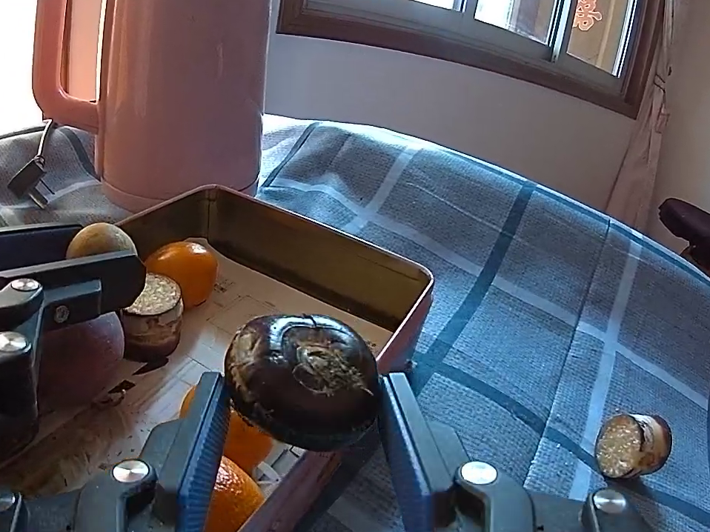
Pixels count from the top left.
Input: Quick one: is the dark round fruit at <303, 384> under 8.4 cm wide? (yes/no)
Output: Yes.
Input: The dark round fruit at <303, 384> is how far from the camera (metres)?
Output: Around 0.11 m.
